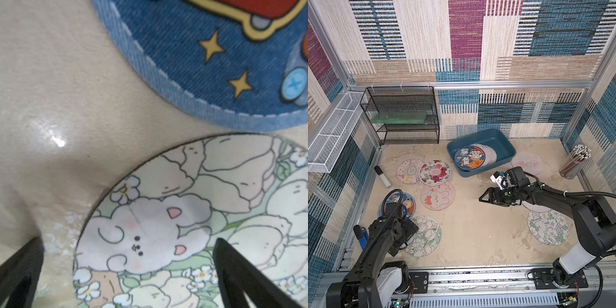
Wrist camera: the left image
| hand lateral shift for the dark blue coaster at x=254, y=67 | 0.05 meters right |
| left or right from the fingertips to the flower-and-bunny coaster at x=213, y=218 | right |
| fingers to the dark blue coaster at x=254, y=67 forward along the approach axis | 0.01 meters |
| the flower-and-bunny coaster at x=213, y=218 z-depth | 0.09 meters |
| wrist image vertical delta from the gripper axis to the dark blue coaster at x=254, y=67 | 0.08 meters up |
